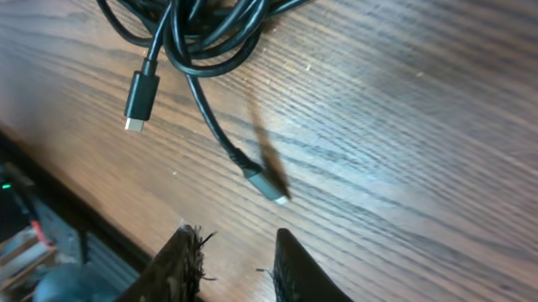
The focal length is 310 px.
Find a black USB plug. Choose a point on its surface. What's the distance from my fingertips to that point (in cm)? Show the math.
Where the fingertips would meet: at (240, 242), depth ≈ 9.5 cm
Black USB plug: at (144, 82), depth ≈ 13.3 cm
Forward = object depth - fingertip depth = 13.3 - 9.5 = 3.8 cm
Right of the fingertips ≈ -4.1 cm
Down from the fingertips ≈ -5.5 cm
Total distance = √(forward² + right² + down²) = √(3.8² + (-4.1)² + (-5.5)²) = 7.8 cm
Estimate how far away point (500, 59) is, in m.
0.10
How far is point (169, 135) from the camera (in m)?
0.20
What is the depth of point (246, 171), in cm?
16.8
